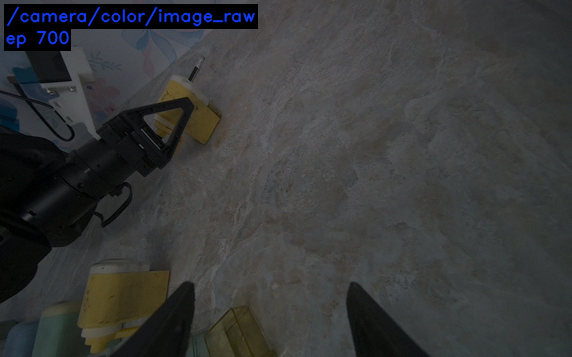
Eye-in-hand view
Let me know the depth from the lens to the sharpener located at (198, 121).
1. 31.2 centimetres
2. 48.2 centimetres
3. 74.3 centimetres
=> 1
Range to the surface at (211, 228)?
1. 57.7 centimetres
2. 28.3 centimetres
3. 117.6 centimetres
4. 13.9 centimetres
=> 2
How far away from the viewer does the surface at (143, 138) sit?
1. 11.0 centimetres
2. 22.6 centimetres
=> 2
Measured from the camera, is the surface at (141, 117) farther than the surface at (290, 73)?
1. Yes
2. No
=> 2
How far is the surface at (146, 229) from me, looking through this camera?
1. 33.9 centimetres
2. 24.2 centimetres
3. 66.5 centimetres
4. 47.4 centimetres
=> 1
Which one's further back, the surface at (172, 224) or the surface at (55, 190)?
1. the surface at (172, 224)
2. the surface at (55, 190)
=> 1
